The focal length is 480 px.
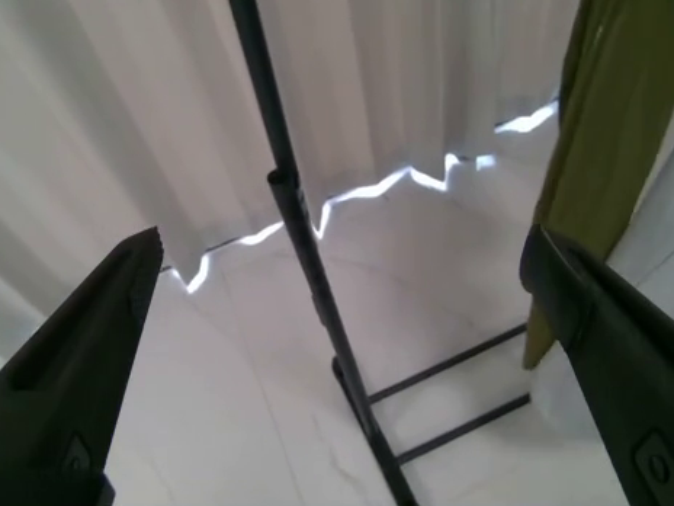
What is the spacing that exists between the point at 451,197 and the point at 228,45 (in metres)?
0.78

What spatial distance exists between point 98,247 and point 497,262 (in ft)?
3.65

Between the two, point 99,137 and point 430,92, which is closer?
point 99,137

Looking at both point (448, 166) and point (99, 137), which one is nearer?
point (99, 137)

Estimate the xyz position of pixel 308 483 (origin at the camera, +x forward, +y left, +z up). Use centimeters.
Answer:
(102.2, 6.4, -50.2)

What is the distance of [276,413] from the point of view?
1.13m

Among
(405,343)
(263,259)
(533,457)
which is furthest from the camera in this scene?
(263,259)

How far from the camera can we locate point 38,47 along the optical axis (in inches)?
35.51

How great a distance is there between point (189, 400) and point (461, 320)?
2.360 ft

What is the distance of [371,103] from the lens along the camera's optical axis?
131.6 cm

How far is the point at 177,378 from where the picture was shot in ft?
4.04

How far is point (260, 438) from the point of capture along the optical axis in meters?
1.10

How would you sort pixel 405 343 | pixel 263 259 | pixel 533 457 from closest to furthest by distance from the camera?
pixel 533 457 < pixel 405 343 < pixel 263 259

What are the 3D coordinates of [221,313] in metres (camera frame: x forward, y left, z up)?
(1.346, 0.337, -0.174)

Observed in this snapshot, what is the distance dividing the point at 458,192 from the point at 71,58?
3.580 feet

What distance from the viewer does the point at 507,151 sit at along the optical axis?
1.55 m

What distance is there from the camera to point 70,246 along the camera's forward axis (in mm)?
1267

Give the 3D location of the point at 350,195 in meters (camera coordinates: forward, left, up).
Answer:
(1.530, -0.040, 0.185)

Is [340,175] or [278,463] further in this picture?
[340,175]

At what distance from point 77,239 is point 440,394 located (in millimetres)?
1035

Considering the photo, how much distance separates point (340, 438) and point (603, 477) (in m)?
0.52

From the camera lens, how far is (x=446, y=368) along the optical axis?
1.12 meters

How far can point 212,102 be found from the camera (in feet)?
3.81
